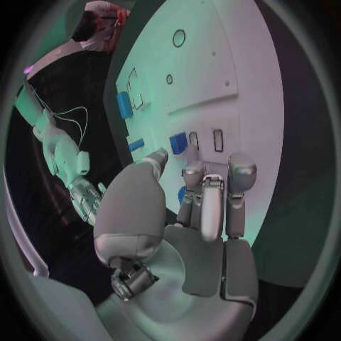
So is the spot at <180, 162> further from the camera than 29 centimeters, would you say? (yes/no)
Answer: No
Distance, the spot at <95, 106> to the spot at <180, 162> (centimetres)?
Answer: About 63.0 centimeters
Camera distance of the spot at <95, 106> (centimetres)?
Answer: About 42.8 centimeters
